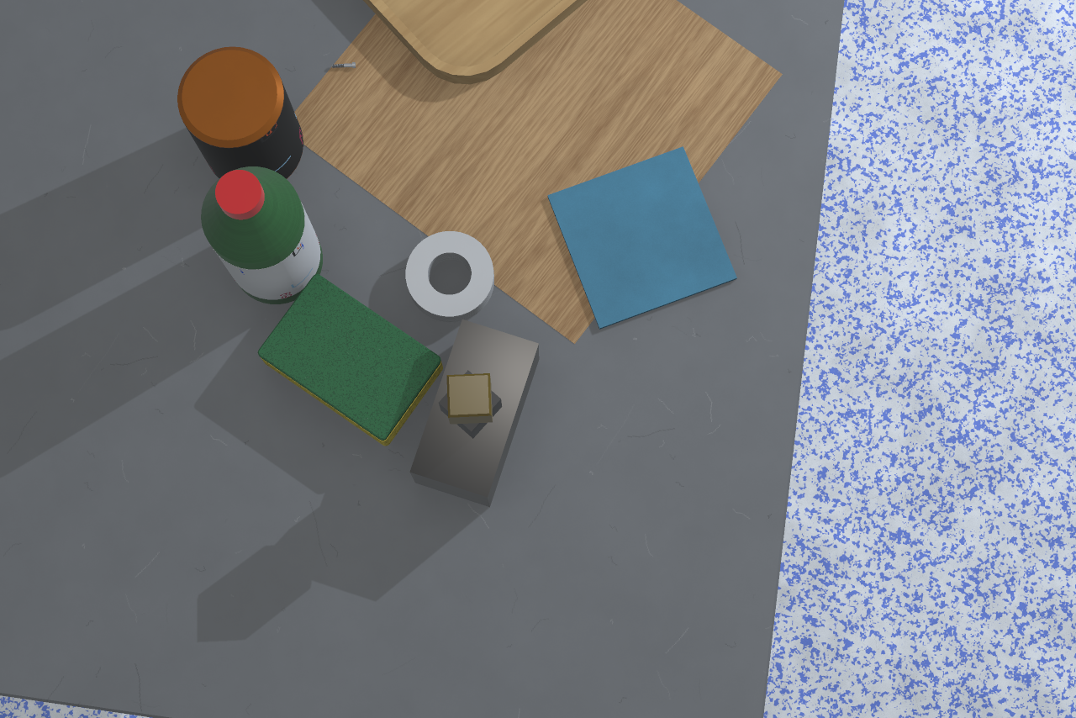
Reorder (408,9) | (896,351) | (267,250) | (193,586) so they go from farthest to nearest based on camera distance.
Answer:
1. (896,351)
2. (408,9)
3. (193,586)
4. (267,250)

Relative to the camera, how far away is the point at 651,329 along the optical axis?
1.288 metres

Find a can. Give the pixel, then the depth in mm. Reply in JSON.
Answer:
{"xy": [239, 113], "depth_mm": 1207}

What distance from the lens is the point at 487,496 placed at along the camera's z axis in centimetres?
120.7

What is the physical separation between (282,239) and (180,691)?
1.086ft

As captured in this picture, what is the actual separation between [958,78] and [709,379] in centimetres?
92.0

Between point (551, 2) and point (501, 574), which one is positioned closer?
point (501, 574)

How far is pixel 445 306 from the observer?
50.06 inches

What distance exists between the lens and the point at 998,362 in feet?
6.496

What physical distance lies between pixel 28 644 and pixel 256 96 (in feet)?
1.380

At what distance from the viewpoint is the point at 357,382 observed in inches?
49.12

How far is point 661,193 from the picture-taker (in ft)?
4.280

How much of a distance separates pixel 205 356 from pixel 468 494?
226 millimetres

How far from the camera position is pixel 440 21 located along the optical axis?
1.334 meters

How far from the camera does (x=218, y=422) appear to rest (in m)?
1.274

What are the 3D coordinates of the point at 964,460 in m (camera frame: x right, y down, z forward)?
(0.478, 0.113, 1.957)

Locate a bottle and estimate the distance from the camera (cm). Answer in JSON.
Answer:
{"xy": [261, 234], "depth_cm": 116.1}

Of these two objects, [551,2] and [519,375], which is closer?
[519,375]

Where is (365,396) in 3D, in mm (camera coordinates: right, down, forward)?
(-123, 27, 1246)
